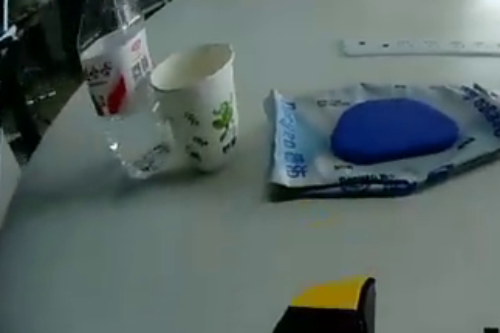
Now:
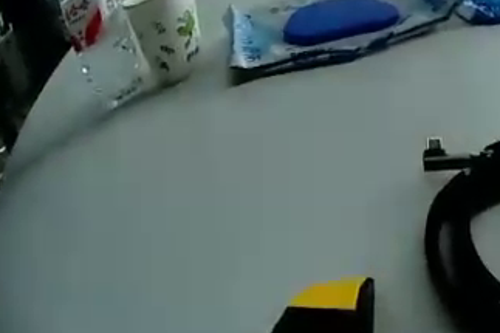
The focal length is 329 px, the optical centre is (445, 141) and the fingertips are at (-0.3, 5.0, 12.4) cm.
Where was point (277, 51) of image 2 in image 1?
[324, 169]
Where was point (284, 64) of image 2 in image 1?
[331, 188]
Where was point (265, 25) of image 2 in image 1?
[311, 123]
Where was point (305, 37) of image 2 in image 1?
[355, 153]
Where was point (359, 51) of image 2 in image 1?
[416, 185]
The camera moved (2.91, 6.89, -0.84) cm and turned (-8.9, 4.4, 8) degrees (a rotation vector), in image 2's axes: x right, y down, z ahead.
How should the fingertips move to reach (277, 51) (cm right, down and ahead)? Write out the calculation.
Same point in image 1: (324, 169)
Lens distortion: too large to triangulate
Depth by eye ≈ 22.7 cm
Right of the camera ≈ -13.2 cm
Down from the camera ≈ -7.0 cm
Offset = (right, down, depth) - fingertips = (-13.2, -7.0, 22.7) - (-0.3, 5.0, 12.4) = (-12.9, -12.0, 10.3) cm
Between the fingers? no
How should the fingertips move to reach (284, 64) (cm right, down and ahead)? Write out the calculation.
Same point in image 1: (331, 188)
Lens distortion: too large to triangulate
Depth by eye ≈ 22.0 cm
Right of the camera ≈ -12.1 cm
Down from the camera ≈ -5.8 cm
Offset = (right, down, depth) - fingertips = (-12.1, -5.8, 22.0) - (-0.3, 5.0, 12.4) = (-11.8, -10.8, 9.6) cm
Between the fingers? no
